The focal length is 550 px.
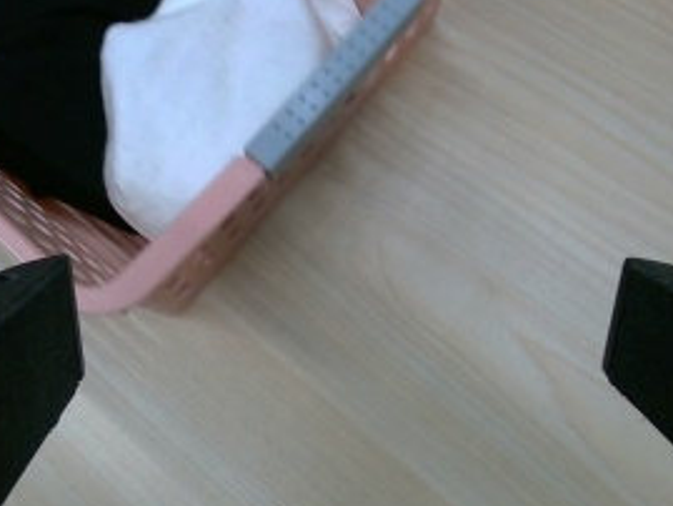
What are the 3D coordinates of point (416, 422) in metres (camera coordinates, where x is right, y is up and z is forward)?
(0.031, -0.067, 0.220)

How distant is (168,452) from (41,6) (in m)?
0.21

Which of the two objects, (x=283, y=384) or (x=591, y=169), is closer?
(x=283, y=384)

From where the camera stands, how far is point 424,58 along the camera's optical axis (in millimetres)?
261

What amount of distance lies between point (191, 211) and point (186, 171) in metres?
0.04

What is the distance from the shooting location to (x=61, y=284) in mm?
80

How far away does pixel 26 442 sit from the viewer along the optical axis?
7.1 centimetres

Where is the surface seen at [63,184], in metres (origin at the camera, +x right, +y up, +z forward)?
(-0.116, 0.029, 0.222)

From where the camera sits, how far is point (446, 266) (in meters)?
0.23

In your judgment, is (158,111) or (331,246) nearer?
(158,111)

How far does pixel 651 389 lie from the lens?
0.09 m

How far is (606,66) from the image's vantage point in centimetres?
26.0

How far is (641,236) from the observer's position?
240 millimetres

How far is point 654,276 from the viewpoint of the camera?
0.09m

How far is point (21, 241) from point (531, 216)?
7.79 inches

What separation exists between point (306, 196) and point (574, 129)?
0.12m

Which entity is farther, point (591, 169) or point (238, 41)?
point (591, 169)

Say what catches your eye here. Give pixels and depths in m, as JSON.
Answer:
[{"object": "grey handle", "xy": [336, 78], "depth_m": 0.165}]
